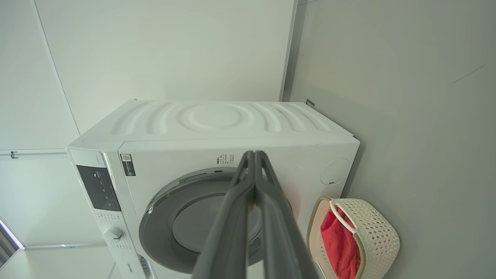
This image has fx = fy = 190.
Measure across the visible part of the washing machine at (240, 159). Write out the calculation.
True size ≈ 79.8 cm
Opposite edges: (93, 212), (338, 125)
Size in the image = √((338 − 93)² + (212 − 125)²) = 260 px
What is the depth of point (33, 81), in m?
0.819
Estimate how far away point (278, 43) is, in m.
0.936
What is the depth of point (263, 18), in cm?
87.4
